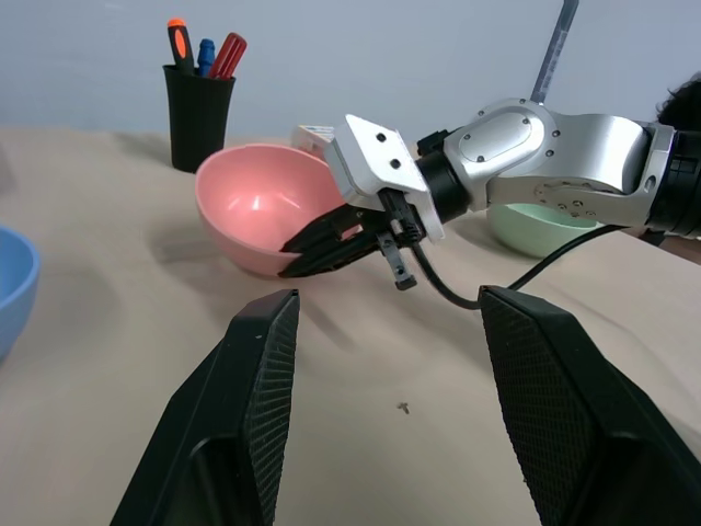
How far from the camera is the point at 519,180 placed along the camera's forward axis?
0.263 meters

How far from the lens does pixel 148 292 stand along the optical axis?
0.324 meters

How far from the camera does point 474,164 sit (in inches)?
10.46

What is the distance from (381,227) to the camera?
0.269m

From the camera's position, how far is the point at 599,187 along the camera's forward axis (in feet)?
0.807

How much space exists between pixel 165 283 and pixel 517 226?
1.241 ft

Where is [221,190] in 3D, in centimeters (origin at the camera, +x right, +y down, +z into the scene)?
(-10.7, -6.1, 35.9)

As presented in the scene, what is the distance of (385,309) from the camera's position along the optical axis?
0.355 metres

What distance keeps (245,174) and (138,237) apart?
0.383 ft

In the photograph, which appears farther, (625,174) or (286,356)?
(625,174)

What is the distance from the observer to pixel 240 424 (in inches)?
2.32

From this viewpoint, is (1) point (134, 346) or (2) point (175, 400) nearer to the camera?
(2) point (175, 400)

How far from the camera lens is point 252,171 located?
1.239 ft

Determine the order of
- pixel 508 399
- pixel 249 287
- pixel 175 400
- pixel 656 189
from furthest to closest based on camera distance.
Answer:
1. pixel 249 287
2. pixel 656 189
3. pixel 508 399
4. pixel 175 400

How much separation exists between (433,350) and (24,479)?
242 mm

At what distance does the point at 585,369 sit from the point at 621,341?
1.244ft

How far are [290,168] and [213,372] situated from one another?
1.099 feet

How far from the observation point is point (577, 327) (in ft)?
0.239

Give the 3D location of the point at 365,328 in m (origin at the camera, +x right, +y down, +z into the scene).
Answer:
(0.011, 0.048, 0.329)

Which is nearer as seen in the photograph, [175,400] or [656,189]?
[175,400]

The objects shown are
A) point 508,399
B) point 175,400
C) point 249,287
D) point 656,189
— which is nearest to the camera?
point 175,400

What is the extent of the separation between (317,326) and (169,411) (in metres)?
0.258

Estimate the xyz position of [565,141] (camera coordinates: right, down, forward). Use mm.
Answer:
(126, -72, 254)
